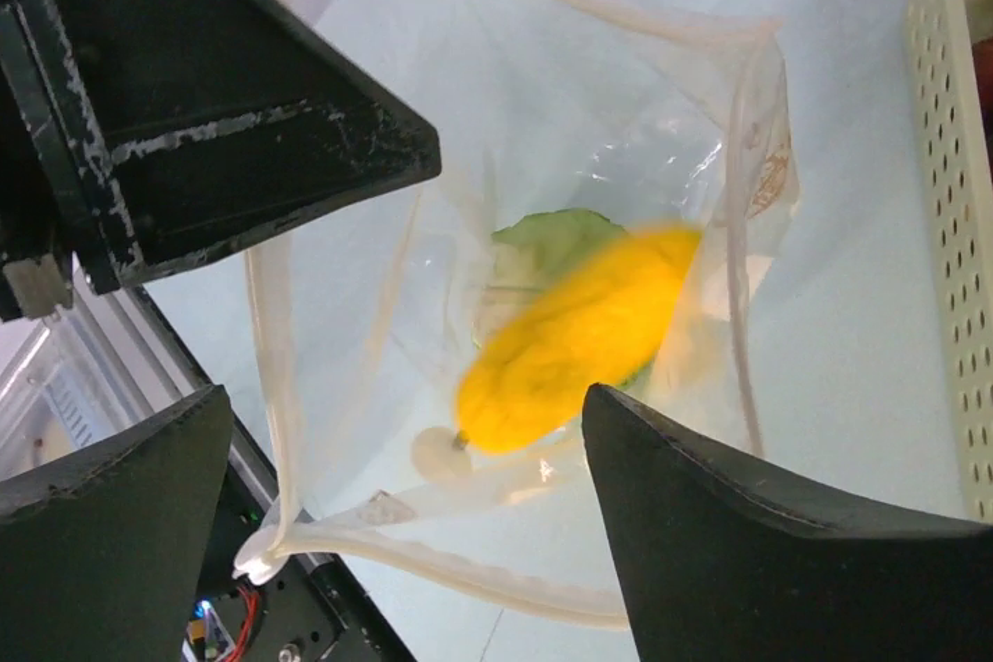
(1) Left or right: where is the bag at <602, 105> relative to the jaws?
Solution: right
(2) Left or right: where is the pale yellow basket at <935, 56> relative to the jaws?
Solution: right
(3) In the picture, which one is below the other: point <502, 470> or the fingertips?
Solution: point <502, 470>
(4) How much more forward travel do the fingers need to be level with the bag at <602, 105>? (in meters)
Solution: 0.268m
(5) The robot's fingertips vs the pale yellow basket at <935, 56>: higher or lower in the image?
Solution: lower
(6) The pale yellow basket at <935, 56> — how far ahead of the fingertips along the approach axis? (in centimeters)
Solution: 18.4cm
